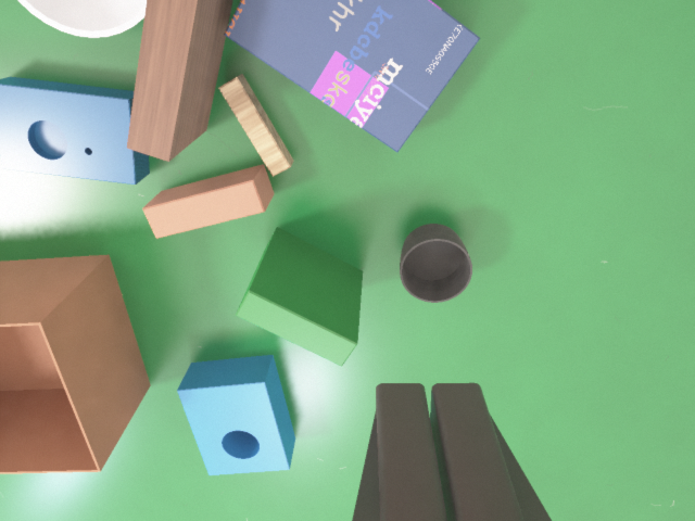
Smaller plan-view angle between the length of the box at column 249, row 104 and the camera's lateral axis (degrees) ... 62
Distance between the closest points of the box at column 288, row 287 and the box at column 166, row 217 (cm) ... 2
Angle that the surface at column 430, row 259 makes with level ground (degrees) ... 0
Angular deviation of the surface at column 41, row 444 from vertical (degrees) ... 0
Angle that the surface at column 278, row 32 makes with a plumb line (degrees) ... 90
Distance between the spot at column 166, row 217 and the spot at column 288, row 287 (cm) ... 9
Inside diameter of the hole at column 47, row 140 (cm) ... 2
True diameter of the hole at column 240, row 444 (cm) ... 3
